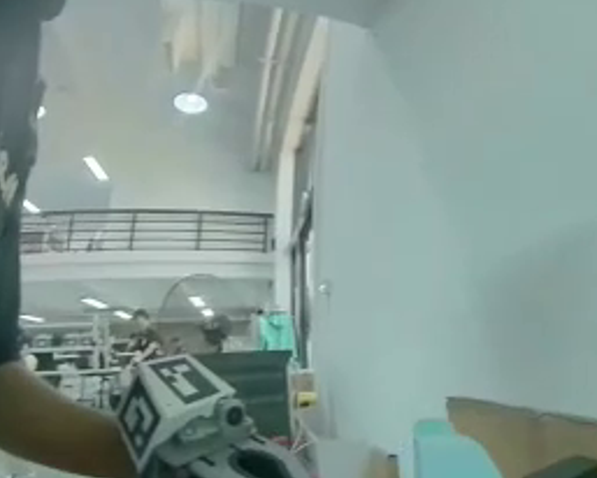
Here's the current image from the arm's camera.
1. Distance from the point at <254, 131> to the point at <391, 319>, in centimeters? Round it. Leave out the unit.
514
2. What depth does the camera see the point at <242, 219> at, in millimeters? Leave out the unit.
5643
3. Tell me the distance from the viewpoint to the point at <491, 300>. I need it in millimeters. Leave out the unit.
612
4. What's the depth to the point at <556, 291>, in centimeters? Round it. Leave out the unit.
45
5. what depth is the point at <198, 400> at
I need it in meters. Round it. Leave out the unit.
0.29
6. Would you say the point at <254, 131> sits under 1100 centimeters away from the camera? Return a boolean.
true
